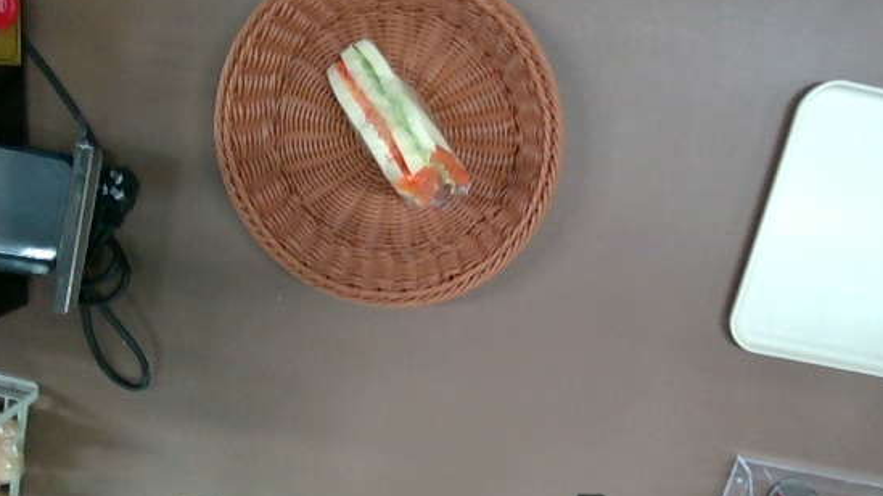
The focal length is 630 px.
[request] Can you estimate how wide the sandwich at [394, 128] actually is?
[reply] 5.1 cm, roughly.
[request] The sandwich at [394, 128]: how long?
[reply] around 15.1 cm
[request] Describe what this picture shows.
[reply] A wrapped sandwich lies in a round brown woven basket on a grayish-brown surface, with a white tray to the right and a metal object and black cable to the left.
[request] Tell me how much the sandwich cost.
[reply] The photo doesn't show what the sandwich cost.
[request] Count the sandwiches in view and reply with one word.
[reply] One
